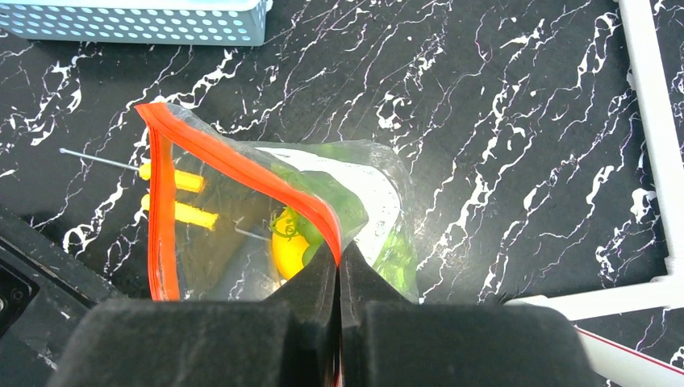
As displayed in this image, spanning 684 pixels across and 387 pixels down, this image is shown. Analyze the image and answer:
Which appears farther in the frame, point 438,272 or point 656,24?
point 656,24

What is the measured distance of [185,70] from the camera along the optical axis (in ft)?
1.268

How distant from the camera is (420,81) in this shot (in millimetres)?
395

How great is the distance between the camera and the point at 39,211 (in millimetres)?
370

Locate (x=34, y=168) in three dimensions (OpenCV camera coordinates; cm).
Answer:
(-33.3, -3.0, 37.3)

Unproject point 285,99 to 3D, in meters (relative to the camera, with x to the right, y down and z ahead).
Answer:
(-0.064, -0.108, 0.388)

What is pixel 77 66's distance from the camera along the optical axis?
383mm

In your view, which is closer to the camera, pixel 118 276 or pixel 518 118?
pixel 118 276

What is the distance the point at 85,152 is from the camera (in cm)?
37.6

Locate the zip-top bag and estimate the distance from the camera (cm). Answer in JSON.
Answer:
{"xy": [243, 234], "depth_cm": 37.0}

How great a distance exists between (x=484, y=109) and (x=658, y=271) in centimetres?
26.6

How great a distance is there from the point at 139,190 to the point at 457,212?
1.138 ft

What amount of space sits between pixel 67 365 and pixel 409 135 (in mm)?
381

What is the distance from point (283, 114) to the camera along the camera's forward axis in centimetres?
38.7

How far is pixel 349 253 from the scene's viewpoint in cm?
12.2

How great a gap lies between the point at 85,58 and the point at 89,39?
2.3cm

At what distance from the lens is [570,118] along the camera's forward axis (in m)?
0.398
